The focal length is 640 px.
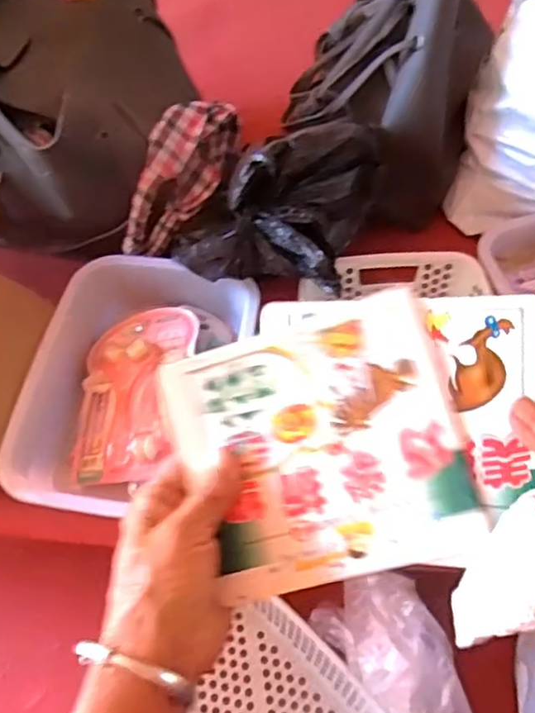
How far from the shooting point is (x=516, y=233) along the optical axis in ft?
2.392

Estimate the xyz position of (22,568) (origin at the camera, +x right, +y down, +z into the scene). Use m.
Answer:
(-0.293, 0.254, 0.777)

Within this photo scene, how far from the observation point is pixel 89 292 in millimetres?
727

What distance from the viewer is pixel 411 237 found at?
2.547ft

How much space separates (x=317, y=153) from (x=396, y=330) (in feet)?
1.136

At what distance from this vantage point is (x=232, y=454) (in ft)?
1.115

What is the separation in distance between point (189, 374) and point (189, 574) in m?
0.104

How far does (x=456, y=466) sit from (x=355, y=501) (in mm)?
53

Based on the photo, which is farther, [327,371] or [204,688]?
[204,688]

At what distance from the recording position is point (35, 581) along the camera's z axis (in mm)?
777

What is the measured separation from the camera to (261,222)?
588mm

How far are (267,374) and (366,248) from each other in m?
0.470

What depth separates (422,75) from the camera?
702mm

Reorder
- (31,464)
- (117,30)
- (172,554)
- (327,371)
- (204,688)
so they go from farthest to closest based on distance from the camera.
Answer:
1. (117,30)
2. (204,688)
3. (31,464)
4. (327,371)
5. (172,554)

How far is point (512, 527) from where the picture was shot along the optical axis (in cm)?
29.3

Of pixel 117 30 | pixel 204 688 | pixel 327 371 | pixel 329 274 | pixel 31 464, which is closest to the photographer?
pixel 327 371

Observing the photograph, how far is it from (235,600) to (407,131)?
556 millimetres

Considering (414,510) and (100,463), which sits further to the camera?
(100,463)

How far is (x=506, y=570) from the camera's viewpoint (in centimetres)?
28.7

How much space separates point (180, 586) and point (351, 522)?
90 mm

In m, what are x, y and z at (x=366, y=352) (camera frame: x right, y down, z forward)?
(0.051, -0.002, 0.330)

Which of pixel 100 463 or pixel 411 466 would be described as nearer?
pixel 411 466

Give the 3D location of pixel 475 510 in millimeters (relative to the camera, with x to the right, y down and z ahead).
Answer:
(101, 75, 308)
